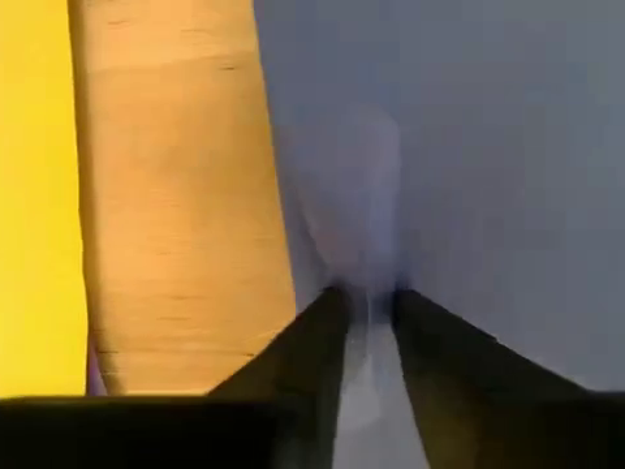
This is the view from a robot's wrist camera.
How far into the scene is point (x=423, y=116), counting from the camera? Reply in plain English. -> The distance from the camera to point (x=423, y=116) is 8.7 cm.
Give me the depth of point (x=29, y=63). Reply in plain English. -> The distance from the camera to point (x=29, y=63) is 9.4 cm.
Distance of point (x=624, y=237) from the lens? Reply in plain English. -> The range from the camera to point (x=624, y=237) is 9.1 cm.
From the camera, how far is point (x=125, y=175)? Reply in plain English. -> The z-distance from the camera to point (x=125, y=175) is 9.9 cm.
